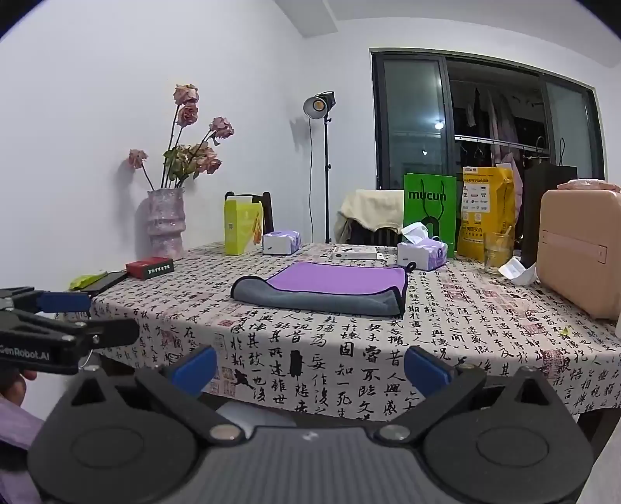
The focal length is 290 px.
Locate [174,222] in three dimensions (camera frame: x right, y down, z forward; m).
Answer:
(-0.443, -0.180, 0.840)

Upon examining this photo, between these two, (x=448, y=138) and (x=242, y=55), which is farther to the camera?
(x=448, y=138)

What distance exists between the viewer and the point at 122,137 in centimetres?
68.9

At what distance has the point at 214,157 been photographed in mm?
779

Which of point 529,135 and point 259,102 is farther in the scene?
point 529,135

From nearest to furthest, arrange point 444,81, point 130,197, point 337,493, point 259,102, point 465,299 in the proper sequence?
point 337,493, point 465,299, point 130,197, point 259,102, point 444,81

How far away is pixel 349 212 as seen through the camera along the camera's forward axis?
1724 mm

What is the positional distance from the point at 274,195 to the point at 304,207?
1.447ft

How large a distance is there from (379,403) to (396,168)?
2.31 meters

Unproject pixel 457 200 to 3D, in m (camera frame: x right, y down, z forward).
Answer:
(0.483, -0.260, 0.848)

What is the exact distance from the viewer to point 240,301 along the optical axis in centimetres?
49.8

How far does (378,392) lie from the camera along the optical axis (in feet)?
1.15

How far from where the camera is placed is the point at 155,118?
2.645 feet

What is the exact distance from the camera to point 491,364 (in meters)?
0.29

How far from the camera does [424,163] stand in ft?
7.22

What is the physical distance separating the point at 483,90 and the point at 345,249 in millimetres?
3482

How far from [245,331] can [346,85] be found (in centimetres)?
241.4

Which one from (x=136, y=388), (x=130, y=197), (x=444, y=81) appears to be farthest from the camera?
(x=444, y=81)

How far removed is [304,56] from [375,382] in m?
2.73

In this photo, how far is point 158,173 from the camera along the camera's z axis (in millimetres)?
884

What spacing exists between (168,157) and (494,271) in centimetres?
96.3

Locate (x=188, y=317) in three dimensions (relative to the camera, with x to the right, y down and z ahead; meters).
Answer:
(-0.199, 0.062, 0.431)
